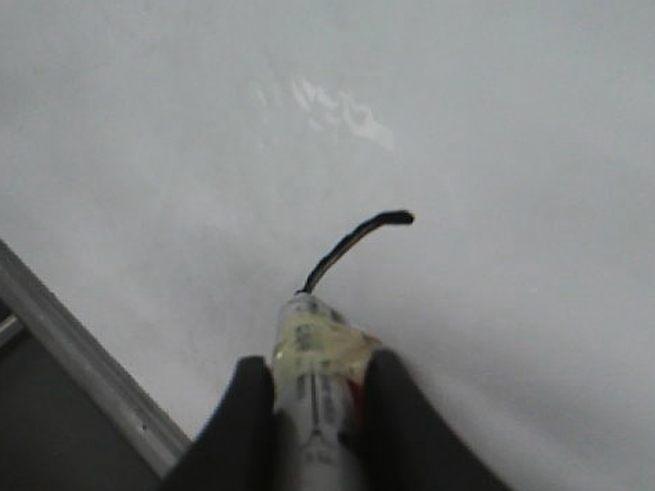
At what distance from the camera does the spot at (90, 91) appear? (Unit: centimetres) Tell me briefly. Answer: Around 23.8 centimeters.
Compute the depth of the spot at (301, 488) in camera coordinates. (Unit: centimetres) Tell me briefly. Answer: Approximately 8.7 centimeters.
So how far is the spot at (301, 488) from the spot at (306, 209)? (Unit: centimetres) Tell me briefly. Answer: They're about 11.6 centimeters apart.
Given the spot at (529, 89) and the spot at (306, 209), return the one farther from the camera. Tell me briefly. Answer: The spot at (306, 209), it's more distant.
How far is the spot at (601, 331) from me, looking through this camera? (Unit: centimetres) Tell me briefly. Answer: I'd estimate 15.6 centimeters.
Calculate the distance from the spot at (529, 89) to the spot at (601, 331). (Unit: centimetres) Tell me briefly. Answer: 5.8 centimeters
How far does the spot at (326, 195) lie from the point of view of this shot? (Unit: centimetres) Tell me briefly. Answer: The spot at (326, 195) sits about 19.1 centimeters away.
